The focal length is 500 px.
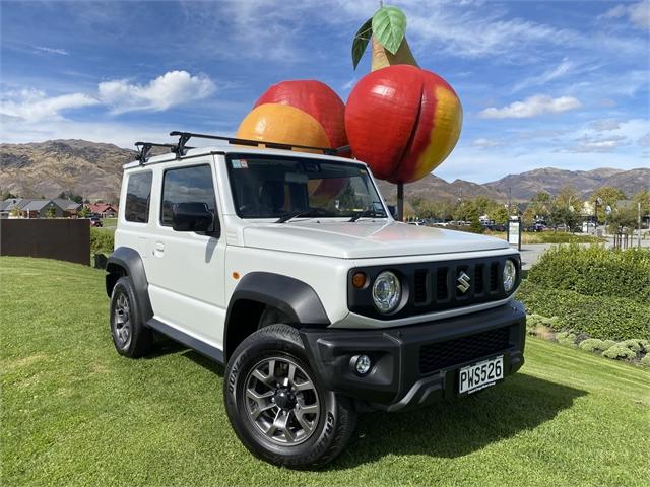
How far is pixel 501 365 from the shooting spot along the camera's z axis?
11.1 ft

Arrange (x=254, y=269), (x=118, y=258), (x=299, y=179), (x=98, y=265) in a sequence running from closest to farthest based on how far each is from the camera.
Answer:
(x=254, y=269) < (x=299, y=179) < (x=118, y=258) < (x=98, y=265)

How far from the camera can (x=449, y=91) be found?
965 centimetres

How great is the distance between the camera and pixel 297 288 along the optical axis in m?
3.02

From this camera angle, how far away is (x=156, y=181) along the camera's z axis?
4852 millimetres

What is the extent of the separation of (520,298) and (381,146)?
16.7ft

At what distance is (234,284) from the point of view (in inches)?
141

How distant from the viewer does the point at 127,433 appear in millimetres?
3520

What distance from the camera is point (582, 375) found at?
6.11 metres

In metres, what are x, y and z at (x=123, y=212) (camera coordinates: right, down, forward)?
(-2.25, -0.35, 5.62)

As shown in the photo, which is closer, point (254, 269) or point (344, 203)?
point (254, 269)

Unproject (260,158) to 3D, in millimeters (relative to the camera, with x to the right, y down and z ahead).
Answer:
(-521, -684, 4066)

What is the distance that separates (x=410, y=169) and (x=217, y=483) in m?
8.31

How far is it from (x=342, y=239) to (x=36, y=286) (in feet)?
24.2

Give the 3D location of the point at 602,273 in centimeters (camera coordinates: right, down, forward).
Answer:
(649, 70, 1177)

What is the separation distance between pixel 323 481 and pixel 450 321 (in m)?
1.24

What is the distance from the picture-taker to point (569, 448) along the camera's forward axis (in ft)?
11.4

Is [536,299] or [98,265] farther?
[98,265]

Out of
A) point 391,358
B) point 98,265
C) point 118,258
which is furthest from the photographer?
point 98,265

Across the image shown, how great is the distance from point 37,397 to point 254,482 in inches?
89.4

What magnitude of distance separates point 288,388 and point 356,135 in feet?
24.0

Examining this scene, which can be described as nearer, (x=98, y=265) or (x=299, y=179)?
(x=299, y=179)

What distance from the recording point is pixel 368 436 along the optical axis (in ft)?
11.6
